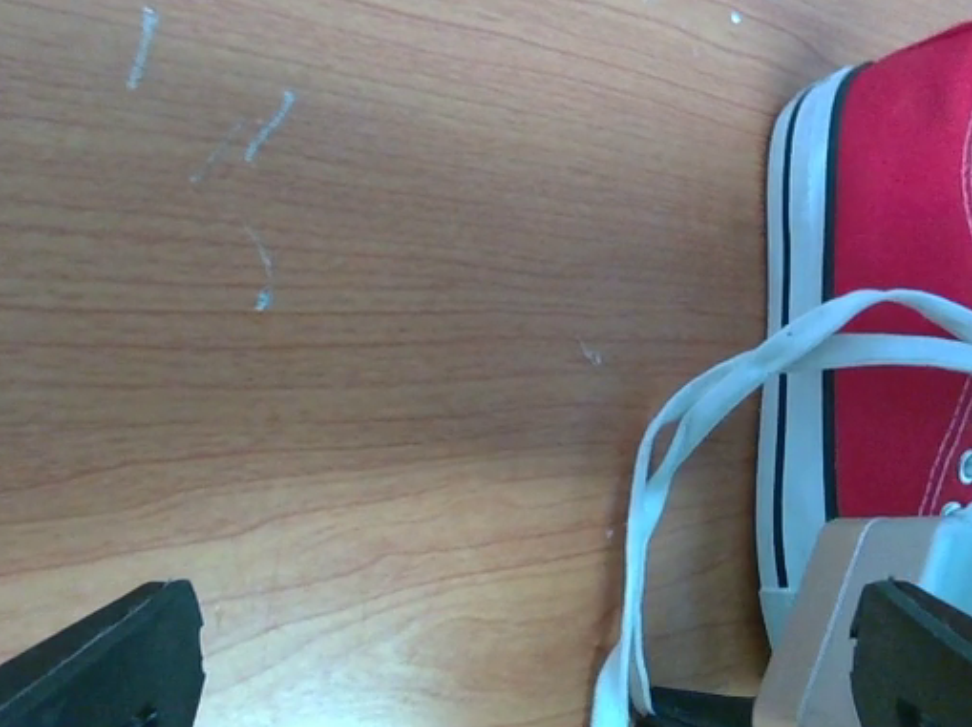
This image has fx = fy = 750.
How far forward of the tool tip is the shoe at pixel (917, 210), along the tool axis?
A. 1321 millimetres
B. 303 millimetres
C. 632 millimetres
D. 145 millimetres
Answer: D.
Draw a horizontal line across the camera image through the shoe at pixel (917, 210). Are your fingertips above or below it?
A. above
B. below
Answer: B.
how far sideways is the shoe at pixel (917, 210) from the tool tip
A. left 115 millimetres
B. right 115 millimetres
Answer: B.
